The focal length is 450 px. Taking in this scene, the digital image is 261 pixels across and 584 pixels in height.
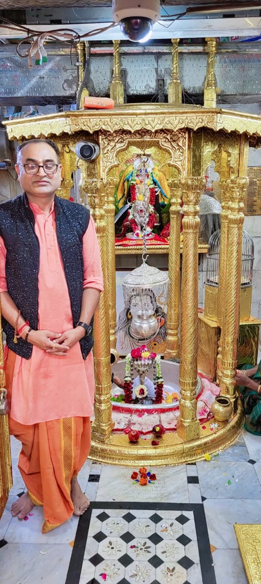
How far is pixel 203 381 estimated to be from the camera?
12.7ft

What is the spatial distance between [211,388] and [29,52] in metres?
2.90

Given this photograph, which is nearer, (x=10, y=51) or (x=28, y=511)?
(x=28, y=511)

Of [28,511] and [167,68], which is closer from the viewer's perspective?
[28,511]

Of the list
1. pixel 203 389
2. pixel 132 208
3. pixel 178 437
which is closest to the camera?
pixel 178 437

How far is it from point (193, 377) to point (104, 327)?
0.68 meters

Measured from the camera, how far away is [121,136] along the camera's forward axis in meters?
2.62

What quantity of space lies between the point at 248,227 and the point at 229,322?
8.54ft

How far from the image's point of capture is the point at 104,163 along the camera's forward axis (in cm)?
268

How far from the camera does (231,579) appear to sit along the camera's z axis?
82.3 inches

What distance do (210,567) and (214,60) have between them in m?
3.72

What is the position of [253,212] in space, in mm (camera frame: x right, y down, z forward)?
(1515, -972, 5516)

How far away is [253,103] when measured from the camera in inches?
196

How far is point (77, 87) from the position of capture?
12.7 feet

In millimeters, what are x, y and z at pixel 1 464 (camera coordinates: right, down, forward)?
(-630, 840, 2189)

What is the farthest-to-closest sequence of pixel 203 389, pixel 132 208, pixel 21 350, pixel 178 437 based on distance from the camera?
pixel 132 208 → pixel 203 389 → pixel 178 437 → pixel 21 350

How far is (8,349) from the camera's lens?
2.29m

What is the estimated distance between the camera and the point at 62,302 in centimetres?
219

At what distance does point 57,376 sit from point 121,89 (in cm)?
269

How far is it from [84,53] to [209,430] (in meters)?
3.20

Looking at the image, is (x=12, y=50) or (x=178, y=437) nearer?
(x=178, y=437)

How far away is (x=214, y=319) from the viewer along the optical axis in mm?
4066

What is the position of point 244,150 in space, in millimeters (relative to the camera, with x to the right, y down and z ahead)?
(748, -925, 2934)
